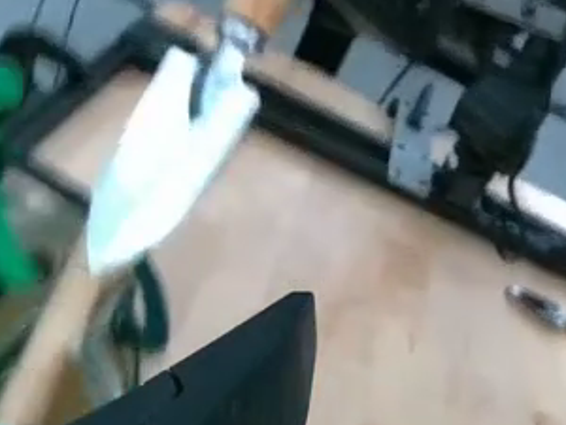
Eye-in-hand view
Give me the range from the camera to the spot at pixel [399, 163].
About 0.65 m.
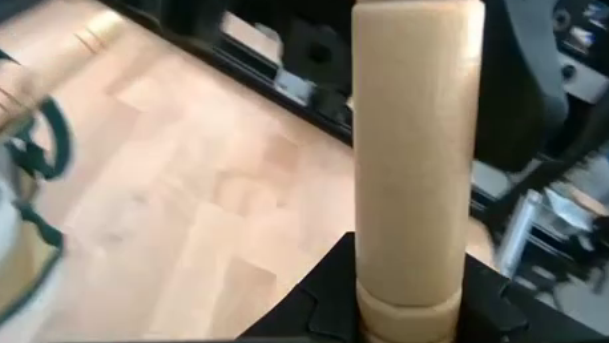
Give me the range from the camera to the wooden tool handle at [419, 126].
About 0.06 m.
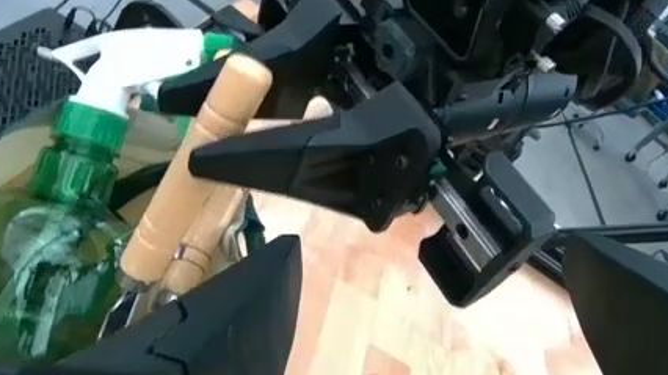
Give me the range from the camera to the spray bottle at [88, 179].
About 0.24 m.
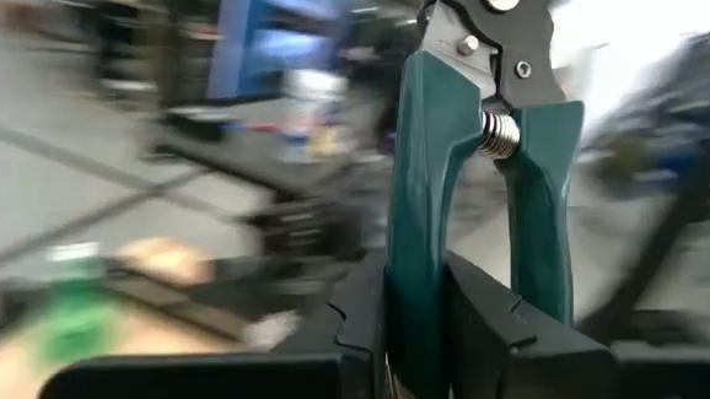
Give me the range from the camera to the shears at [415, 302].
About 0.08 m.
